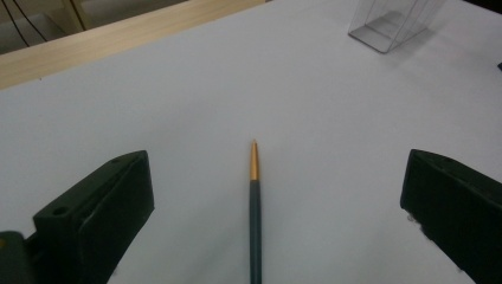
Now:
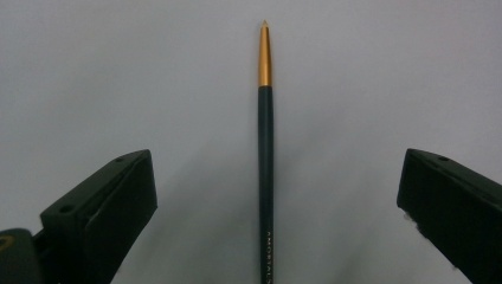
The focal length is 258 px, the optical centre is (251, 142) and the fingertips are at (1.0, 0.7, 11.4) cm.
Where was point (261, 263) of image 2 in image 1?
out of view
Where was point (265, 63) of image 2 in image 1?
[254, 165]
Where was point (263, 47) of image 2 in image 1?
[253, 155]
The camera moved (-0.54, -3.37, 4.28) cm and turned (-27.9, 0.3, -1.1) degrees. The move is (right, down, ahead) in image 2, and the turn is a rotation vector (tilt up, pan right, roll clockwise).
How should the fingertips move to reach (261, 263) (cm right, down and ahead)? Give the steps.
Same point in image 1: out of view, so can't triangulate
Depth ≈ 12.3 cm
Right of the camera = (x - centre x) · depth / focal length = (261 - 251) · 12.3 / 258 = 0.5 cm
Down from the camera = (y - centre y) · depth / focal length = (263 - 142) · 12.3 / 258 = 5.8 cm
From the fingertips = (right, down, depth) - fingertips = (0.5, 5.8, 12.3) - (1.0, 0.7, 11.4) = (-0.5, 5.1, 0.9) cm
Between the fingers? no
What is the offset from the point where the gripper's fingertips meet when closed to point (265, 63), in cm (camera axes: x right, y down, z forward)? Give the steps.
Same point in image 1: (254, 165)
Lens distortion: small
With the camera's turn undone = (254, 165) rotated by (27.9, -0.3, 1.1) degrees = (254, 34)
Disparity in y = 34 - 63 = -29 px
Pixels from centre = 34 - 142 = -108 px
Depth = (focal length · move down - pixels from centre · move ahead) / disparity = (258 · (-3.37) - (-108) · 4.28) / (-29) = (-869.46 - (-462.24)) / (-29) = -407.22 / (-29) = 14.0 cm
Right of the camera = (x - centre x) · depth / focal length = (265 - 251) · 14.0 / 258 = 0.8 cm
Down from the camera = (y - centre y) · depth / focal length = (63 - 142) · 14.0 / 258 = -4.3 cm
From the fingertips = (right, down, depth) - fingertips = (0.8, -4.3, 14.0) - (1.0, 0.7, 11.4) = (-0.2, -5.0, 2.6) cm
Between the fingers? no
